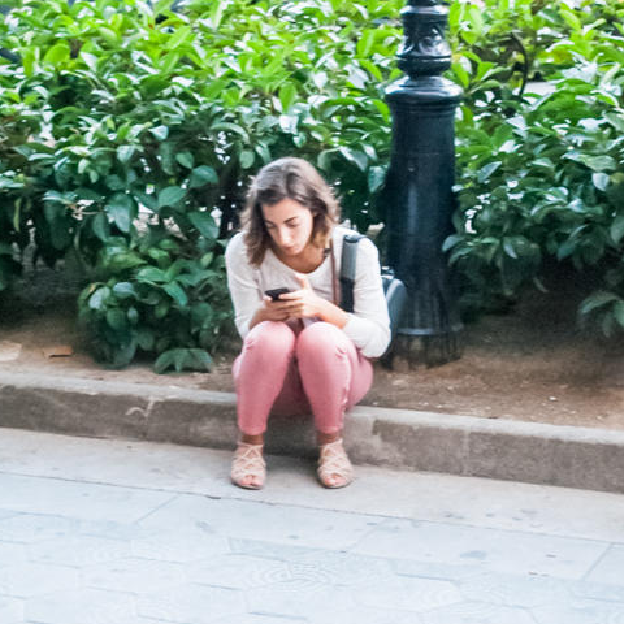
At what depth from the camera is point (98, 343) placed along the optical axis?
5.30 m

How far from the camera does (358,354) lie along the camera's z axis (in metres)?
4.70

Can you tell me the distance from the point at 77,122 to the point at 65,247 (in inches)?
17.6

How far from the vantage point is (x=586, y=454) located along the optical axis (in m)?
4.51

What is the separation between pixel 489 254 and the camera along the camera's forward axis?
16.2ft

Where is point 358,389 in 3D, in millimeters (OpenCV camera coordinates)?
(142, 237, 4679)

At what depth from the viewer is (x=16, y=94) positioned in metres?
5.37

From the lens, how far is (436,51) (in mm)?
5034

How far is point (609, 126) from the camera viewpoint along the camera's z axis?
489 cm

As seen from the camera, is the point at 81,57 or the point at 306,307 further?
the point at 81,57

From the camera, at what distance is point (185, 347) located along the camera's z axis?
525 centimetres

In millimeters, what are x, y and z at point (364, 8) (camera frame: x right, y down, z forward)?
(212, -1220, 6108)

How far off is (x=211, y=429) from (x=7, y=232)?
1.24 metres

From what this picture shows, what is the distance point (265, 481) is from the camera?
4625 millimetres

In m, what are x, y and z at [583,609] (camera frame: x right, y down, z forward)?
(0.66, 0.73, 3.74)

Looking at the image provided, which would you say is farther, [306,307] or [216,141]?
[216,141]

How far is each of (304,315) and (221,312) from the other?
73 centimetres

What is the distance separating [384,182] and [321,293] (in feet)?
1.96

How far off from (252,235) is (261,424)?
0.57 metres

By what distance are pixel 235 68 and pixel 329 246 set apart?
3.20ft
